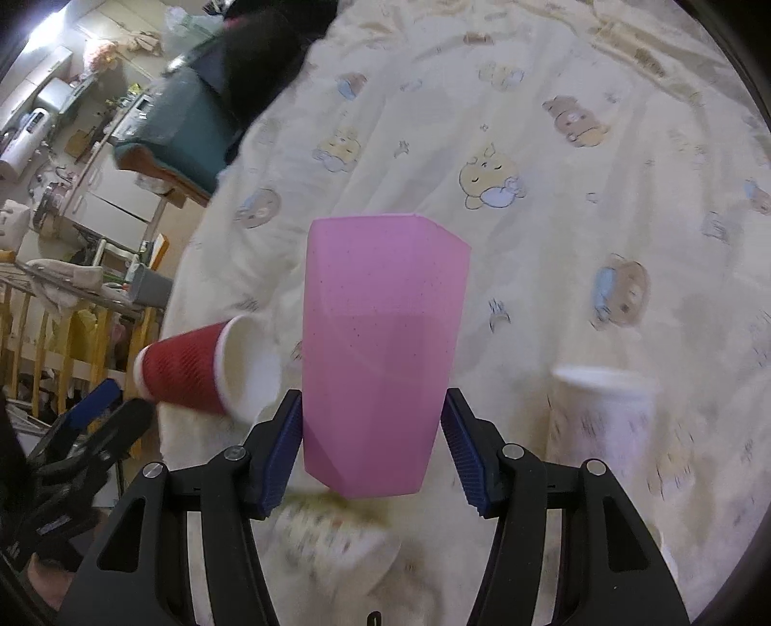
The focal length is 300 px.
Prompt: If the white patterned cup near (603, 419) were nudged slightly rightward in the image, would it get farther sideways from the pink faceted cup near (381, 357)?
Response: yes

Prompt: In a mirror-image copy of this picture, where would the pink faceted cup near (381, 357) be relative to the white patterned cup near (603, 419): left or right?
Response: right

